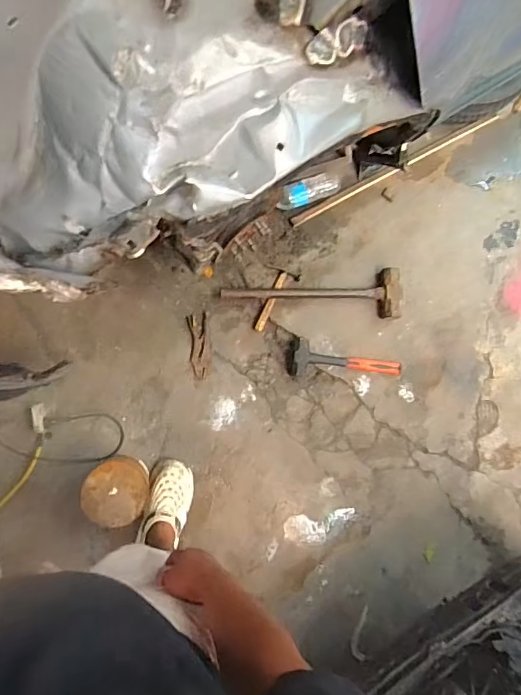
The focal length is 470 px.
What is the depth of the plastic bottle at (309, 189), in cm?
157.5
